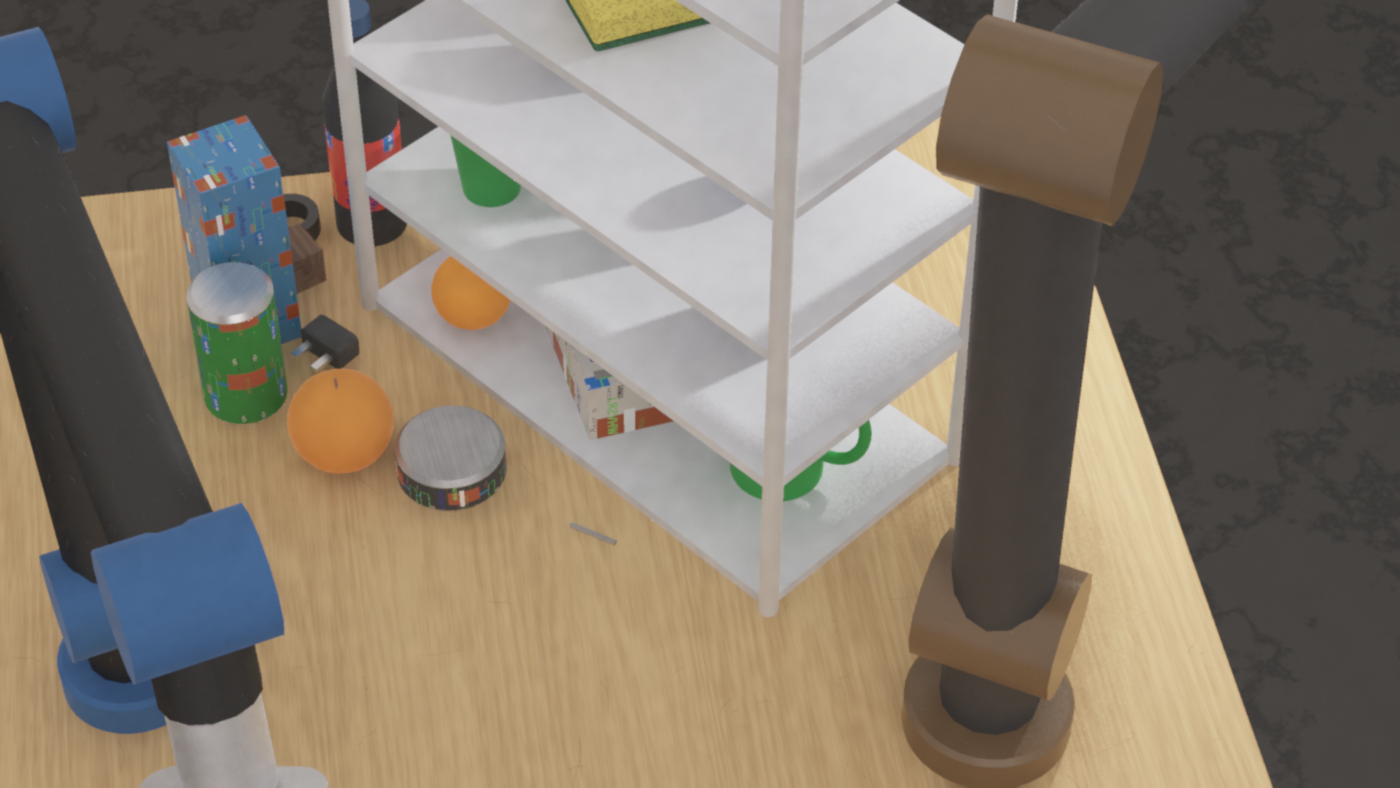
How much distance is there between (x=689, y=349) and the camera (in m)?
2.14

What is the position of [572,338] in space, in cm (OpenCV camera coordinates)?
(-9.5, -4.1, 214.8)

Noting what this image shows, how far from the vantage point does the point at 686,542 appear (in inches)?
86.19

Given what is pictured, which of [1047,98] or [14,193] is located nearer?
[1047,98]

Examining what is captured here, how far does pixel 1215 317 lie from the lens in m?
3.62

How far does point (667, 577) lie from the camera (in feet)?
7.13

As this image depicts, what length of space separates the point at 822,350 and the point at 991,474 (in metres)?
0.35

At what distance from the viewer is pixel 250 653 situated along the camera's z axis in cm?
163.8

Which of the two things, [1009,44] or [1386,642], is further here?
[1386,642]

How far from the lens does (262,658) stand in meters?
2.12

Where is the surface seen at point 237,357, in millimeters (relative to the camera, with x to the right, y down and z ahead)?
(-354, -28, 2212)

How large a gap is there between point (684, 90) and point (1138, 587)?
539 mm

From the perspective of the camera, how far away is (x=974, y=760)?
6.625 ft

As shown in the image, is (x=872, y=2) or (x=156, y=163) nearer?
(x=872, y=2)

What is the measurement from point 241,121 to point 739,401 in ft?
1.51

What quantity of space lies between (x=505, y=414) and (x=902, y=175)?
40.3cm

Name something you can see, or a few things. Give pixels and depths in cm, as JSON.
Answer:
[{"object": "plug", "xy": [327, 343], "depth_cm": 230.1}, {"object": "box", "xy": [235, 209], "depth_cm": 220.8}]

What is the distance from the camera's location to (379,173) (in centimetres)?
226.6
